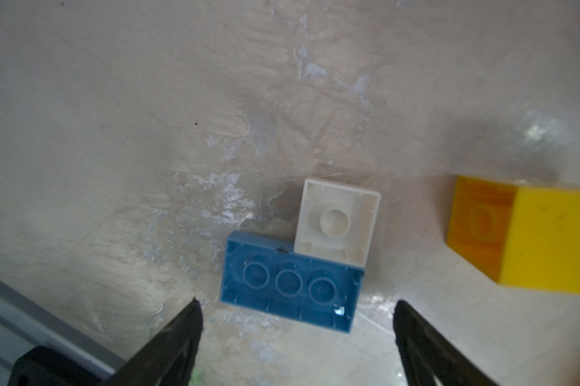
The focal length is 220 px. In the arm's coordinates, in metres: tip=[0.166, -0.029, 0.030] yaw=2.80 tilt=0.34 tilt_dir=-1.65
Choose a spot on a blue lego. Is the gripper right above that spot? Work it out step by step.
Blue lego: pixel (291, 281)
Spot straight below the gripper: (296, 298)
Offset right in the picture ~ -0.003 m
Offset up in the picture ~ 0.008 m
Picture right, in the arm's axes = (cos(yaw), sin(yaw)) = (cos(2.80), sin(2.80)) = (-0.942, 0.335)
Picture up, in the arm's axes = (-sin(yaw), cos(yaw)) = (-0.335, -0.942)
Move = offset right * picture right + offset up * picture up = -0.003 * (-0.942, 0.335) + 0.008 * (-0.335, -0.942) = (0.000, -0.009) m
Target = tip + move = (0.166, -0.029) + (0.000, -0.009) = (0.166, -0.038) m
Distance to move = sqrt(0.000**2 + (-0.009)**2) = 0.009 m
Lined up (within 0.02 m)? 0.009 < 0.02, so yes
